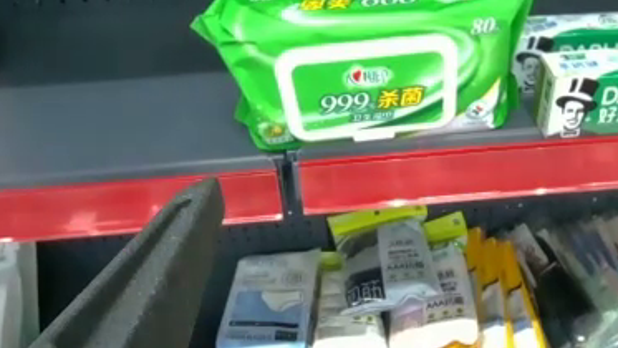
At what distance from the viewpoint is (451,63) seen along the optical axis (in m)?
0.342

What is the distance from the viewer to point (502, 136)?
0.390m

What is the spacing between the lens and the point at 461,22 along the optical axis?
0.330m

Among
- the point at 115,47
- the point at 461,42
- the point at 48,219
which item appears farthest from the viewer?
the point at 115,47

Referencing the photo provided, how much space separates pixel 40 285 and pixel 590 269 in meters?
0.819

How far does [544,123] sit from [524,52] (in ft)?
0.190

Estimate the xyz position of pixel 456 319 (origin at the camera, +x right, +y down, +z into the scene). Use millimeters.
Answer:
(188, 184, 669)

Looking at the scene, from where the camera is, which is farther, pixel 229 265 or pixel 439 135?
pixel 229 265

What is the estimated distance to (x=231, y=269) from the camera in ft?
2.773

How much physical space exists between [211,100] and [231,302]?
1.212 feet

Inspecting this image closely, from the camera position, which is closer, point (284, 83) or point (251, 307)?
point (284, 83)

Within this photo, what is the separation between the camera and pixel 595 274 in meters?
0.726

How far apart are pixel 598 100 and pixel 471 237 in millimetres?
467

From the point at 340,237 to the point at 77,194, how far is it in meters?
0.442

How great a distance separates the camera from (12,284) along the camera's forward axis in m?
0.779

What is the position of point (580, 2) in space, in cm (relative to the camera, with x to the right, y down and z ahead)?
(28.7, -18.2, 55.7)

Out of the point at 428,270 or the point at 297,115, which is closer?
the point at 297,115

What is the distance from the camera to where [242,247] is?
84.7cm

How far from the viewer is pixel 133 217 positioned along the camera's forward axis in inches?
16.33

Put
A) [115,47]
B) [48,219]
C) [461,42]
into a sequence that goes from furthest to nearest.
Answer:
[115,47] → [48,219] → [461,42]

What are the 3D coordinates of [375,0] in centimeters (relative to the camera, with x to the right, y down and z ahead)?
(4.3, -10.8, 34.9)

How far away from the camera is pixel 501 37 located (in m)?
0.336

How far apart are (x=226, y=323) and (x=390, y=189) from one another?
0.425 meters
